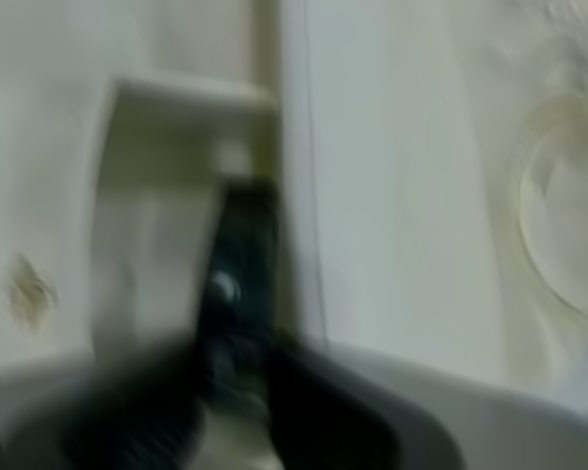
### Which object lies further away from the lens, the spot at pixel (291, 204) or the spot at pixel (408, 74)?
the spot at pixel (408, 74)

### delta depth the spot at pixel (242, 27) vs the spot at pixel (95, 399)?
139 mm

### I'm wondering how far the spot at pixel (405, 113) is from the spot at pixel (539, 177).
84 mm

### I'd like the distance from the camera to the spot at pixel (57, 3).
136 mm

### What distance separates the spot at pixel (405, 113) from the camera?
153 mm

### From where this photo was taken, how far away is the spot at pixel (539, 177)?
163 mm

